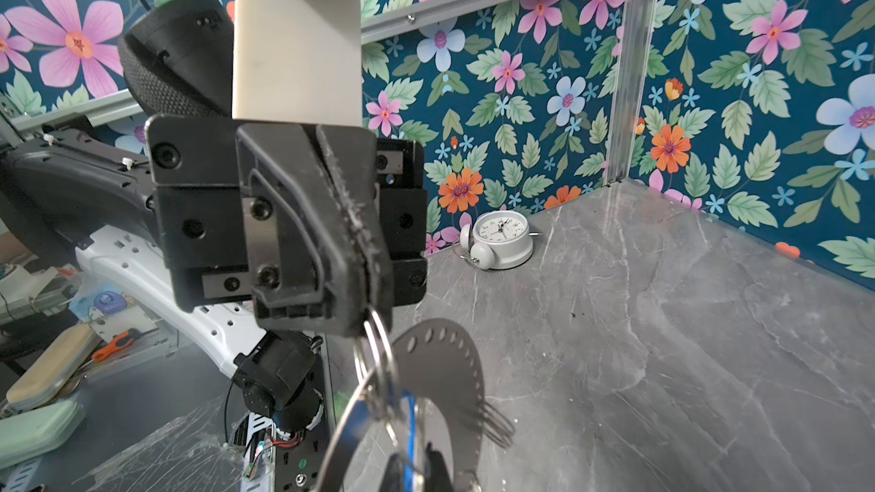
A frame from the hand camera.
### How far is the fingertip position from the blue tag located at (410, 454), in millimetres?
17 millimetres

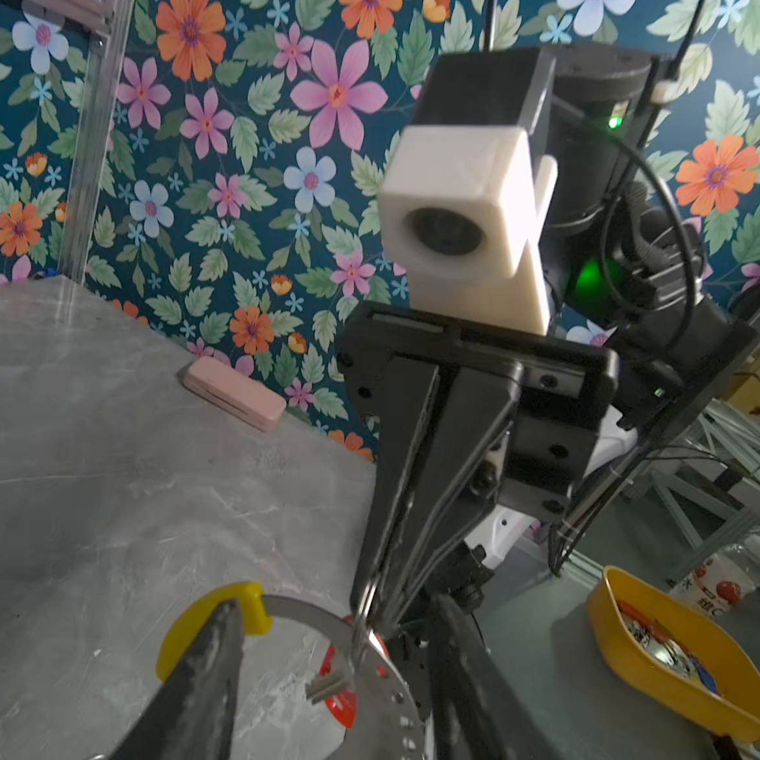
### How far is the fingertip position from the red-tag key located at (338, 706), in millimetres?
29 millimetres

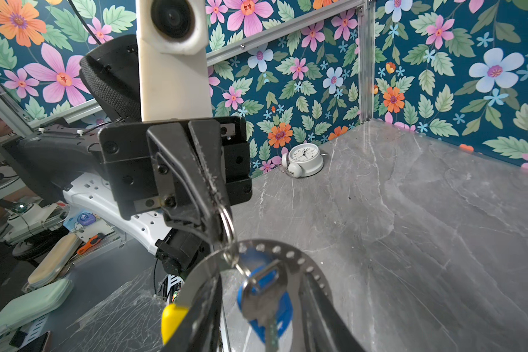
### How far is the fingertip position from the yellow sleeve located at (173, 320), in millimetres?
41 millimetres

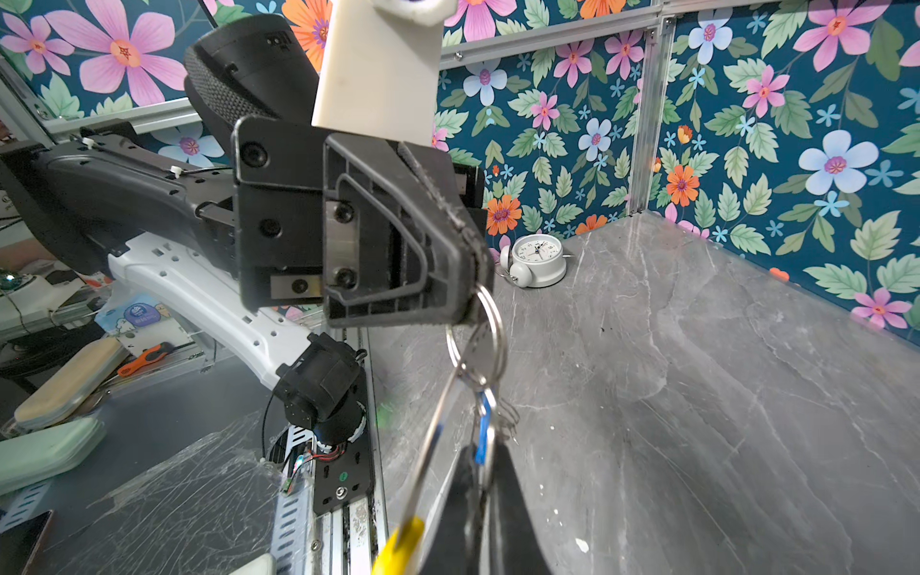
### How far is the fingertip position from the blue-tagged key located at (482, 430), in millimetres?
20 millimetres

